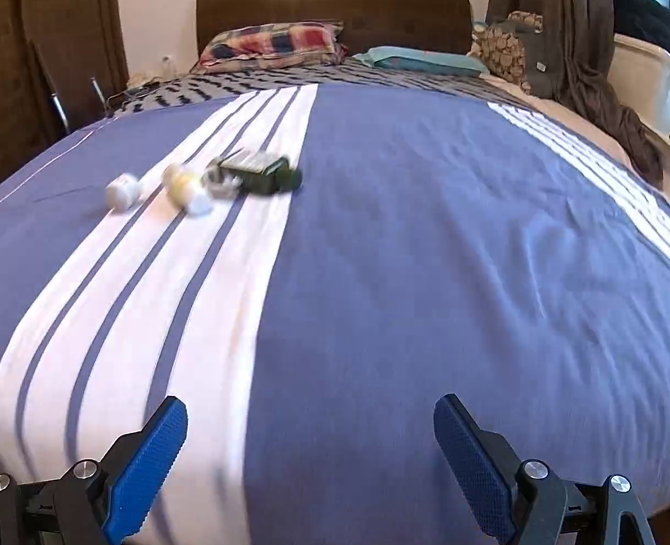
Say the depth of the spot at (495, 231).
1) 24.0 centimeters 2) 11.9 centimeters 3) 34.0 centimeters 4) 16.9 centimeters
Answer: 1
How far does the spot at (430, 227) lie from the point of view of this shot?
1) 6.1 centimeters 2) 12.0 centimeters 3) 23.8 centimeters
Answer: 3
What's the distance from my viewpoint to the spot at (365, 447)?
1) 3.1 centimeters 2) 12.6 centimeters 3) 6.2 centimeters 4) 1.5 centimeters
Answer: 2
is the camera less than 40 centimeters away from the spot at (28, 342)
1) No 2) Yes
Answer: 2
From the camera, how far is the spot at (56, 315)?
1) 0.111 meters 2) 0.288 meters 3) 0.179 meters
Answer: 3
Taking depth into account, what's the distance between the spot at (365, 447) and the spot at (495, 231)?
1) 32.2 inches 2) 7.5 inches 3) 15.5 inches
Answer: 2
